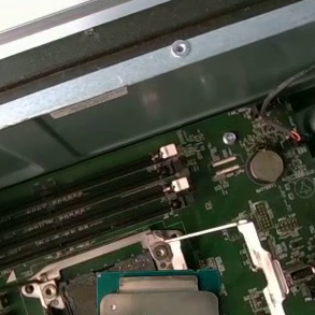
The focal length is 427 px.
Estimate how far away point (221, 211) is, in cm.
26.1
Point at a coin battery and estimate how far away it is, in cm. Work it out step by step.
Location: (262, 164)
Edge pixels: (247, 166), (284, 166)
Size in pixels = 284 - 247 = 37 px
Actual size ~ 2.2 cm
Depth = focal length * actual size / size in pixels = 427 * 2.2 / 37 = 25.4 cm
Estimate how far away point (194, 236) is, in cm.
26.0
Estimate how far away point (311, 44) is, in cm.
18.3
